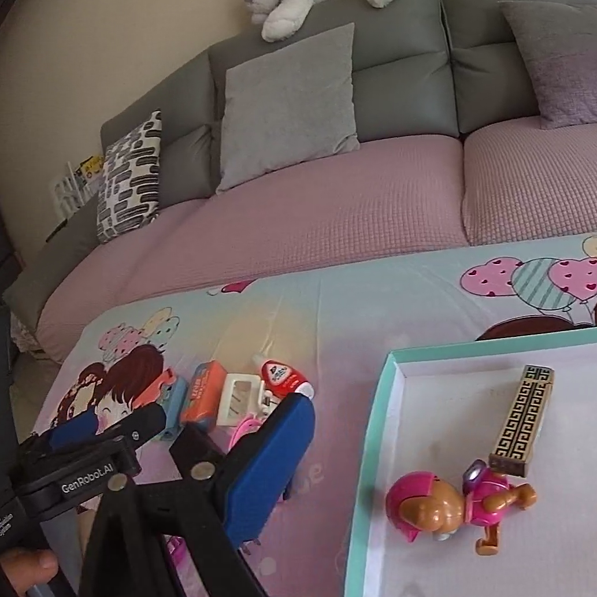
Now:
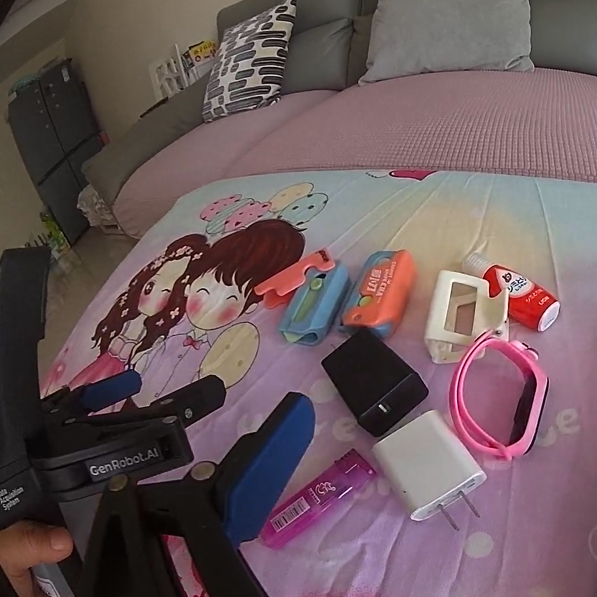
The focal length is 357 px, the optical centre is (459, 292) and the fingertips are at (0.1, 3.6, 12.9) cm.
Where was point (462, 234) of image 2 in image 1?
[258, 337]
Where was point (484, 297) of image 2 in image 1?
[256, 389]
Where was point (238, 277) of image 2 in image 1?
[126, 395]
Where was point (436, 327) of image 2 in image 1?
[222, 417]
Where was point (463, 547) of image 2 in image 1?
[259, 568]
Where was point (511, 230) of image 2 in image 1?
[292, 325]
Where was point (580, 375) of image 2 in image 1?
[326, 437]
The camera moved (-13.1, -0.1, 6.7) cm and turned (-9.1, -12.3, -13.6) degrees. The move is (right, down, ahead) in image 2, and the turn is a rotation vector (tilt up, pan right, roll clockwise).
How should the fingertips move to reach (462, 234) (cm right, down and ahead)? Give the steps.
In image 1: (258, 337)
Lens distortion: too large to triangulate
Depth ≈ 28.7 cm
Right of the camera = (x − centre x) × depth / focal length = (462 − 459) × 28.7 / 357 = 0.2 cm
Down from the camera = (y − centre y) × depth / focal length = (234 − 292) × 28.7 / 357 = -4.7 cm
From the fingertips = (right, down, depth) − fingertips = (0.2, -4.7, 28.7) − (0.1, 3.6, 12.9) = (0.1, -8.3, 15.8) cm
Between the fingers? no
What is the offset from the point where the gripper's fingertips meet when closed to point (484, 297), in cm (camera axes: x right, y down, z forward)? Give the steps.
In image 1: (256, 389)
Lens distortion: too large to triangulate
Depth ≈ 21.7 cm
Right of the camera = (x − centre x) × depth / focal length = (484 − 459) × 21.7 / 357 = 1.5 cm
Down from the camera = (y − centre y) × depth / focal length = (297 − 292) × 21.7 / 357 = 0.3 cm
From the fingertips = (right, down, depth) − fingertips = (1.5, 0.3, 21.7) − (0.1, 3.6, 12.9) = (1.4, -3.3, 8.8) cm
Between the fingers? no
